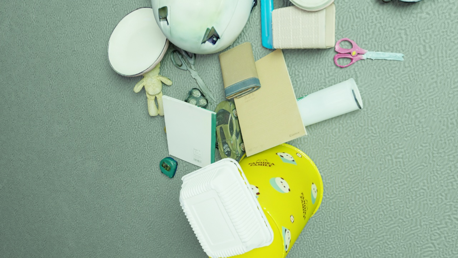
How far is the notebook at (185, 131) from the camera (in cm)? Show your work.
Edges: (163, 95), (213, 162)
Actual span ~ 21.9 cm
Span in pixels = sqrt((213 - 163)**2 + (162 - 95)**2) = 84 px
Focal length ~ 330 px
Distance from the camera = focal length * actual span / span in pixels = 330 * 21.9 / 84 = 86.0 cm
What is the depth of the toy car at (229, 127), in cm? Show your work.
Edges: (223, 101), (237, 161)
Actual span ~ 15.5 cm
Span in pixels = sqrt((237 - 223)**2 + (161 - 101)**2) = 62 px
Distance from the camera = focal length * actual span / span in pixels = 330 * 15.5 / 62 = 82.5 cm
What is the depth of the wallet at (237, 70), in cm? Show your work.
Edges: (233, 47), (244, 95)
Actual span ~ 11.5 cm
Span in pixels = sqrt((244 - 233)**2 + (95 - 47)**2) = 49 px
Distance from the camera = focal length * actual span / span in pixels = 330 * 11.5 / 49 = 77.4 cm
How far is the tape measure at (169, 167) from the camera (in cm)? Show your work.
Edges: (169, 156), (169, 177)
Actual span ~ 6.2 cm
Span in pixels = 177 - 156 = 21 px
Distance from the camera = focal length * actual span / span in pixels = 330 * 6.2 / 21 = 97.4 cm
